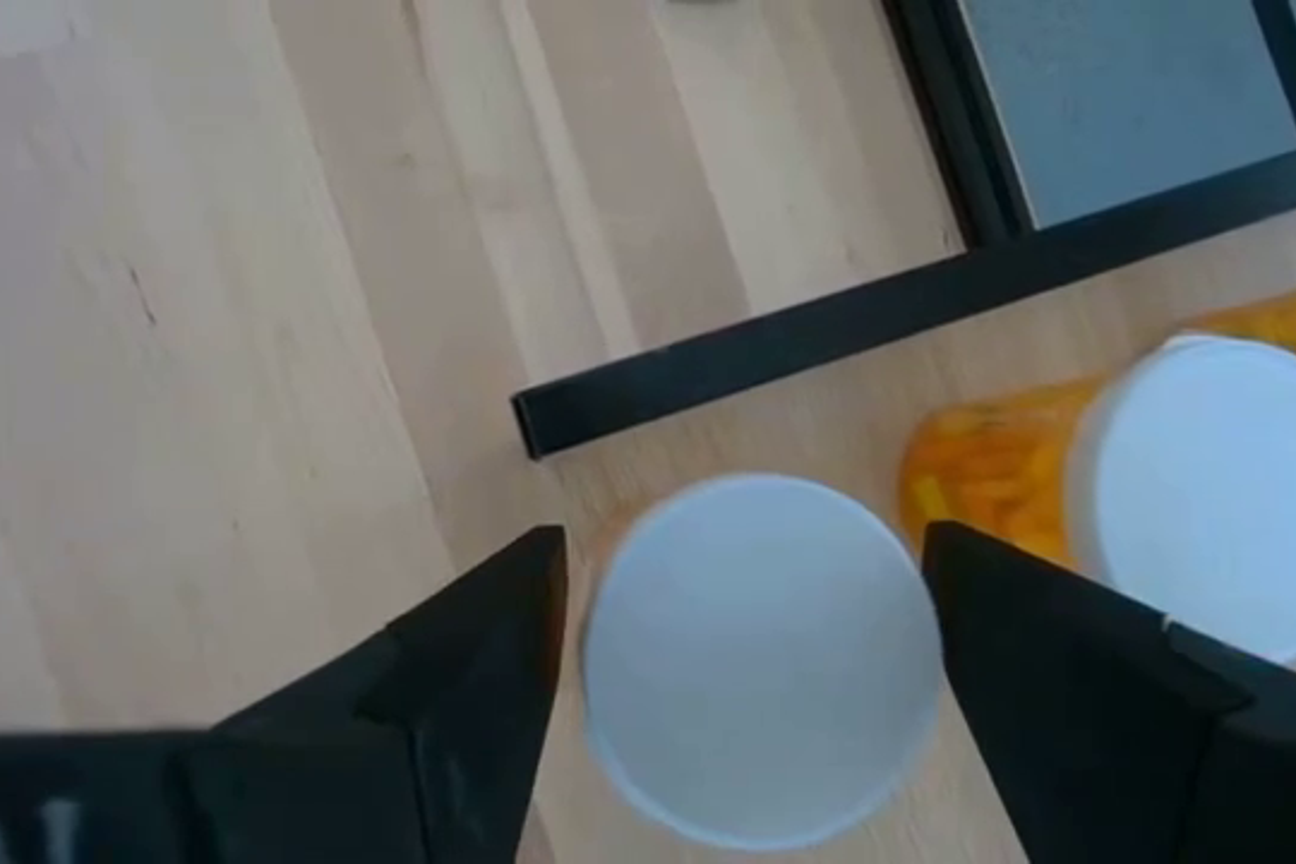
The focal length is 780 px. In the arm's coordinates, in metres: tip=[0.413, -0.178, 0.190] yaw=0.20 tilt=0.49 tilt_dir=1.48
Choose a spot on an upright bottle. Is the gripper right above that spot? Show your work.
Upright bottle: at (764, 654)
Where the gripper would land: (747, 559)
Error right in the image ≈ -0.002 m
Error up in the image ≈ -0.010 m
Image right, in the arm's axes = (cos(yaw), sin(yaw)) = (cos(0.20), sin(0.20)) = (0.980, 0.199)
Image up, in the arm's axes = (-sin(yaw), cos(yaw)) = (-0.199, 0.980)
Move = error right · image right + error up · image up = -0.002 · (0.980, 0.199) + (-0.010) · (-0.199, 0.980) = (0.000, -0.010) m
New position = tip + move = (0.413, -0.178) + (0.000, -0.010) = (0.413, -0.188) m
Distance to move = √(0.000² + (-0.010)²) = 0.010 m
Lined up (within 0.02 m)? 0.010 < 0.02, so yes
